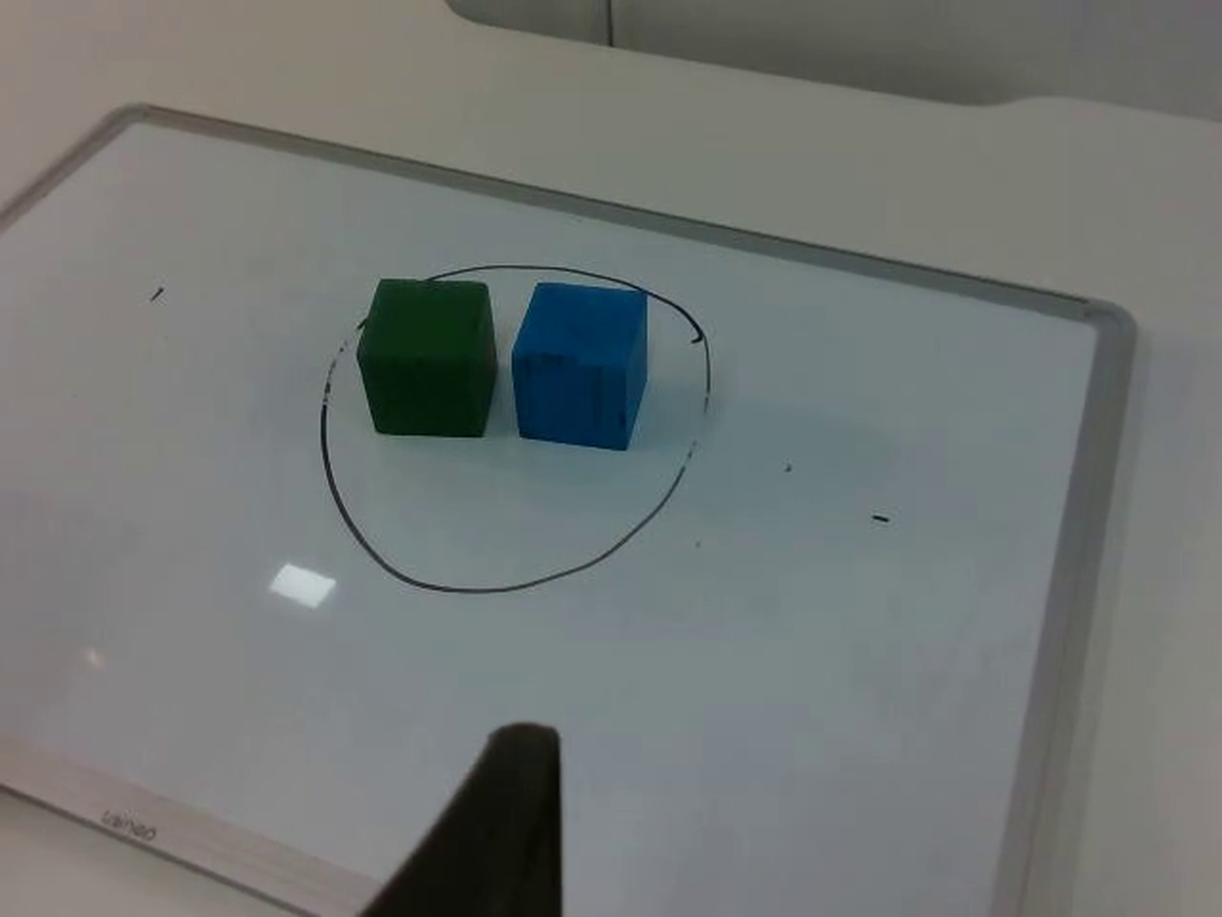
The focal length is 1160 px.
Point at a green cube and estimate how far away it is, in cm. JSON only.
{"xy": [426, 354], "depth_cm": 47.5}
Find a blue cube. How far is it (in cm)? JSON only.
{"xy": [583, 339], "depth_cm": 47.5}
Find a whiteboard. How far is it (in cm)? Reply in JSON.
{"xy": [799, 688], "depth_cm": 42.2}
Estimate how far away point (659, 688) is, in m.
0.424
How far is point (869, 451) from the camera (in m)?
0.501
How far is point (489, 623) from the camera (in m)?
0.445
